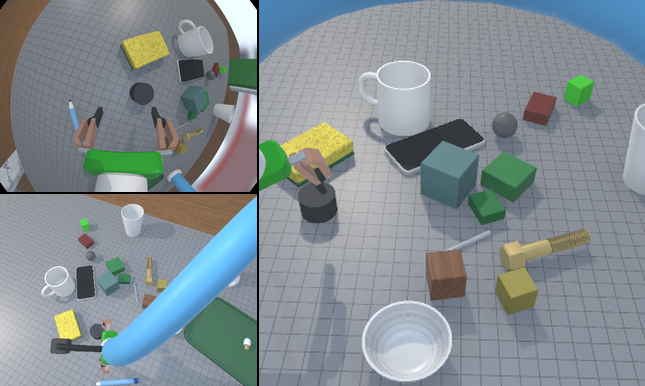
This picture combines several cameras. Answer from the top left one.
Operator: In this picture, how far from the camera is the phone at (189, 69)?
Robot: Its depth is about 251 millimetres.
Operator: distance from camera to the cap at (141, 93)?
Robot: Close to 196 millimetres.
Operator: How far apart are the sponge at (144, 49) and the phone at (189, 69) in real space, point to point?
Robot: About 171 millimetres, straight-line.
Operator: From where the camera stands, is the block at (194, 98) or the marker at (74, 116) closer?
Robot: Going with the marker.
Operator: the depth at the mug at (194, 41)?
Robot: Estimated at 179 millimetres.
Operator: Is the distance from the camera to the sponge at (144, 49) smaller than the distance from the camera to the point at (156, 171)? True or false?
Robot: false
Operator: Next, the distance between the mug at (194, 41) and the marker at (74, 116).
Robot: I get 338 millimetres.
